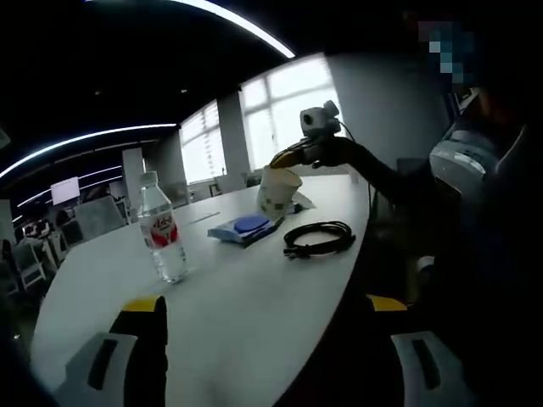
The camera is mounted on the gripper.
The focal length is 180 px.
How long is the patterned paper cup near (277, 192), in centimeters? The estimated length of the patterned paper cup near (277, 192) is 10 cm.
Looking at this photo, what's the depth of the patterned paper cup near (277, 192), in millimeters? The patterned paper cup near (277, 192) sits 294 mm from the camera.
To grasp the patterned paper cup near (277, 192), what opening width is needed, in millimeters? The real-world width of the patterned paper cup near (277, 192) is close to 60 mm.
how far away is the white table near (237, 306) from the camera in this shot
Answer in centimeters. From the viewpoint of this photo, the white table near (237, 306) is 19 cm away.
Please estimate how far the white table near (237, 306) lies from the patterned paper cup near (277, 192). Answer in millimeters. Taking depth into account, the white table near (237, 306) and the patterned paper cup near (277, 192) are 186 mm apart.
